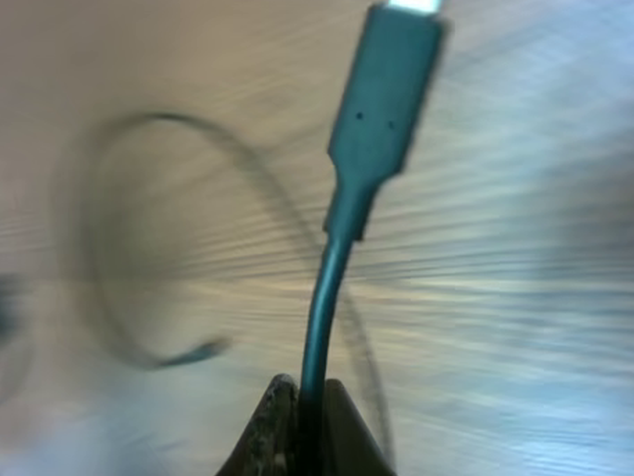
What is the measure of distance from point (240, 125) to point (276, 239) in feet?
0.263

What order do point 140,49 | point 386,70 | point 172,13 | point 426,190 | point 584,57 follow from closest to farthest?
point 386,70, point 584,57, point 426,190, point 172,13, point 140,49

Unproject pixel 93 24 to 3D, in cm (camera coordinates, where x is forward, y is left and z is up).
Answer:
(36.6, 18.3, 17.6)

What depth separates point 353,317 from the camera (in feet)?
0.942

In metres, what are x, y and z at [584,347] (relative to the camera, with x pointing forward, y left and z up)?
(0.214, -0.128, -0.052)

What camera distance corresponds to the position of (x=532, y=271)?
21.9 centimetres

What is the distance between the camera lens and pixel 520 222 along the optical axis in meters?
0.217

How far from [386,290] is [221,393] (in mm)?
196

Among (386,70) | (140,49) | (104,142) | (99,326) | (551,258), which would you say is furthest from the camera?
(99,326)

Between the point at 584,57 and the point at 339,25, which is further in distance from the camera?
the point at 339,25

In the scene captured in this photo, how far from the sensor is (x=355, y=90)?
0.262ft

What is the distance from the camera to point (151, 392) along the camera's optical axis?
446mm

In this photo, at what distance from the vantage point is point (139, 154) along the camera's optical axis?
37.1 centimetres

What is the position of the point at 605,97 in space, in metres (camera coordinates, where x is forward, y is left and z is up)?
(0.187, -0.121, 0.059)

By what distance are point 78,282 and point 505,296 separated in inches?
17.01

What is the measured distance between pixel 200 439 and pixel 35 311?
298 millimetres

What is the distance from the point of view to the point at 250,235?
1.051ft

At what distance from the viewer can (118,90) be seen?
367mm

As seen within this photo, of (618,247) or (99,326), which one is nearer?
(618,247)

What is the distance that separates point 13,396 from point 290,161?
65.8 centimetres

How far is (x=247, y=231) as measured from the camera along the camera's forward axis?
321mm

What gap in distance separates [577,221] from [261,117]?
0.191 m

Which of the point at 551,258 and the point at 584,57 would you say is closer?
the point at 584,57
